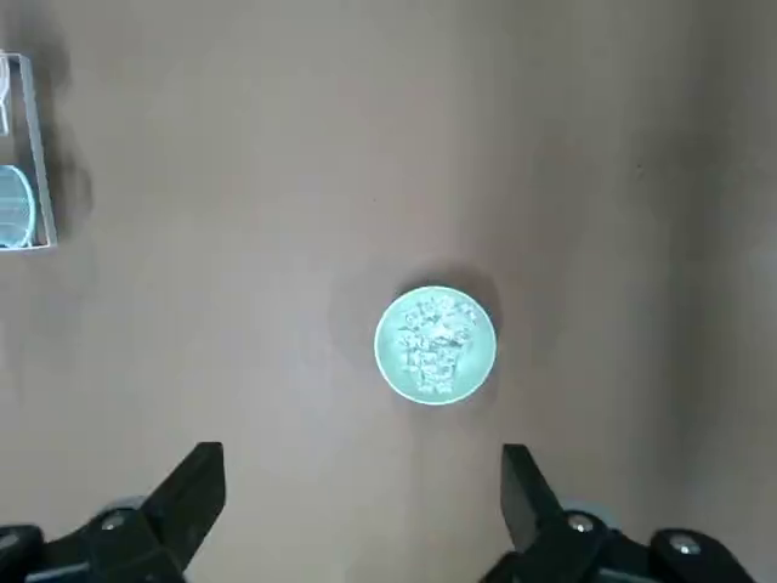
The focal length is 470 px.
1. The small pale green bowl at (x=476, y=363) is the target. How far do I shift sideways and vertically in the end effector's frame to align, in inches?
right by 4.0, down by 3.0
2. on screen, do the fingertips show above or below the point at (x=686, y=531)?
above
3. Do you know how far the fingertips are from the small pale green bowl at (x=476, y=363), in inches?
16.4
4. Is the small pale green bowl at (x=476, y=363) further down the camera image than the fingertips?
no
